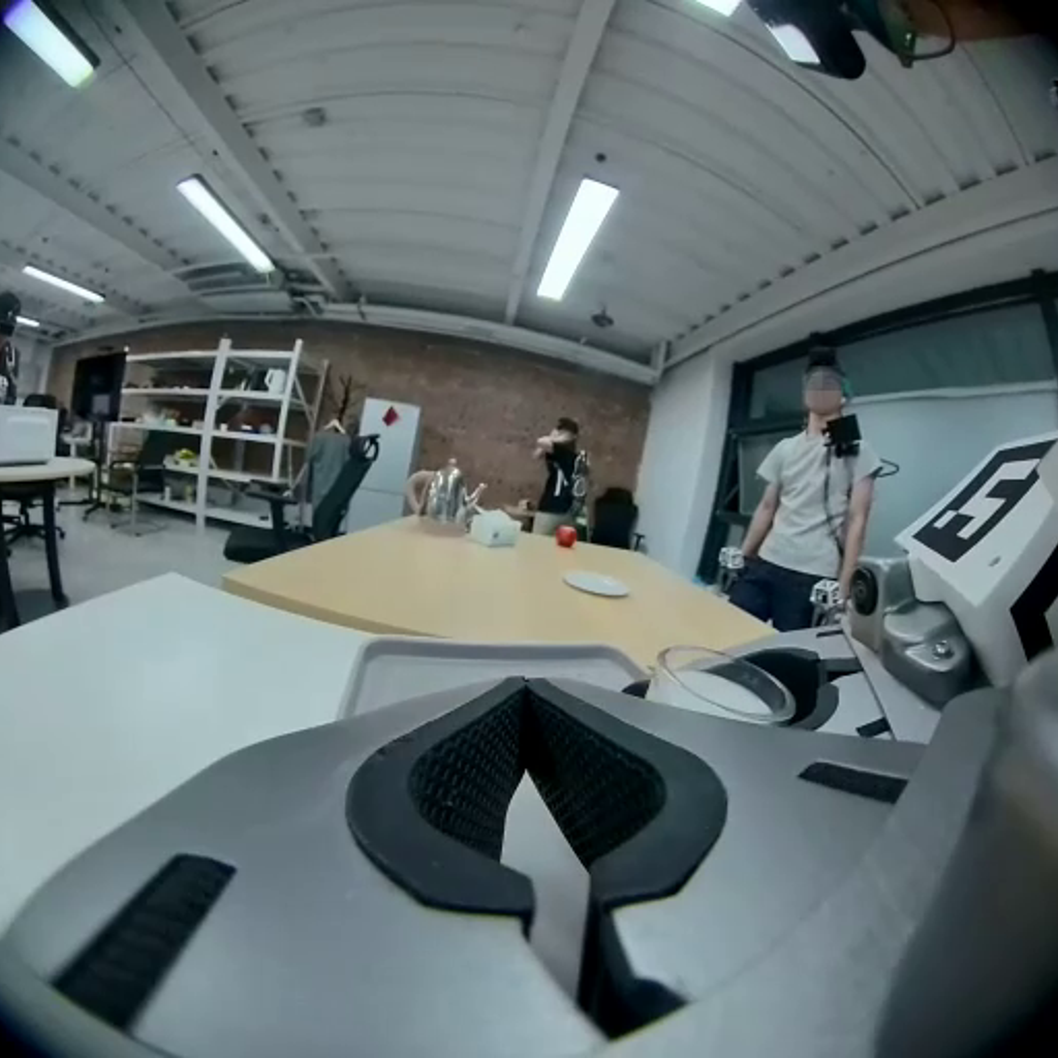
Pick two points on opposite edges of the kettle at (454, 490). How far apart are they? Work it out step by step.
True span ~ 16.4 cm
Edges: (446, 522), (460, 472)
Span in pixels = sqrt((460 - 446)**2 + (522 - 472)**2) = 52 px
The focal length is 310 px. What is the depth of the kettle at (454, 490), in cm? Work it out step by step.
Distance = focal length * true span / span in pixels = 310 * 16.4 / 52 = 97.8 cm
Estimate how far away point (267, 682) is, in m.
0.191
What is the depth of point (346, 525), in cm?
273.6
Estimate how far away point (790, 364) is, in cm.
197.7
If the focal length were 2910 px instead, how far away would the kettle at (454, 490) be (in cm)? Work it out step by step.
Distance = focal length * true span / span in pixels = 2910 * 16.4 / 52 = 917.8 cm
